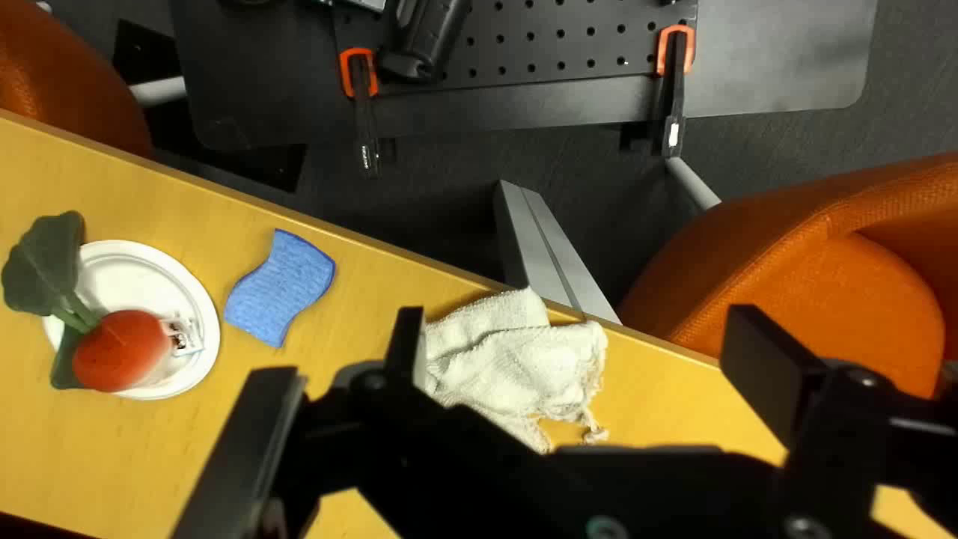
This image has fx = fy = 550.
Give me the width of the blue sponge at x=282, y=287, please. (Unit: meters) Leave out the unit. 0.061
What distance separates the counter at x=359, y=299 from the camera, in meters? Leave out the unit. 0.554
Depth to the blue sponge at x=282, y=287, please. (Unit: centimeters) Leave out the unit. 53.6
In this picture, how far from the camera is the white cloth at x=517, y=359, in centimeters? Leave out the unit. 54.0
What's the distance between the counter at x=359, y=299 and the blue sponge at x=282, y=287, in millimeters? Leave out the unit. 75
